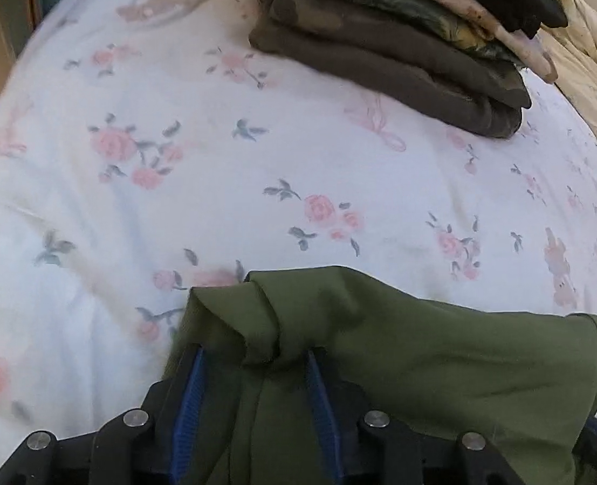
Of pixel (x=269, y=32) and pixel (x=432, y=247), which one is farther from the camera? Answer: Pixel (x=269, y=32).
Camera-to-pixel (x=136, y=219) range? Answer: 134 millimetres.
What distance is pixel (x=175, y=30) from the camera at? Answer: 210 millimetres.
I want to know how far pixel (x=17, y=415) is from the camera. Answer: 76 millimetres.
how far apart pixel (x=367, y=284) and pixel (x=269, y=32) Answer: 203 millimetres.
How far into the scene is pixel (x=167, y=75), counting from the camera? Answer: 185 millimetres.
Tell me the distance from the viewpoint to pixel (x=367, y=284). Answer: 125 millimetres.
